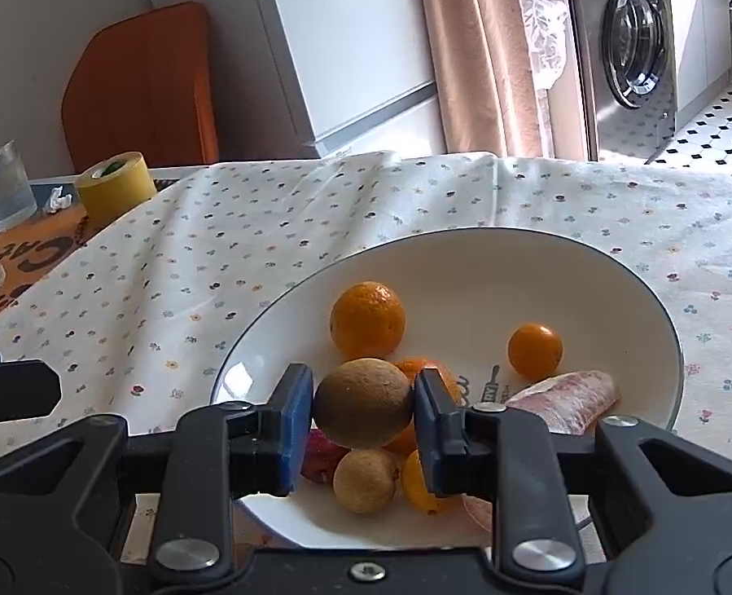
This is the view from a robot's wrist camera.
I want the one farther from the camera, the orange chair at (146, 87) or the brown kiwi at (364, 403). the orange chair
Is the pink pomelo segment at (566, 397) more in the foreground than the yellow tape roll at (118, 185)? yes
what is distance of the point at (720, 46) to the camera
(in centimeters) ~207.1 cm
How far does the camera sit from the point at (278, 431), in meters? ~0.104 m
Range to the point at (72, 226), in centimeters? ~61.0 cm
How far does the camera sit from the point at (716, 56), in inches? ~81.3 in
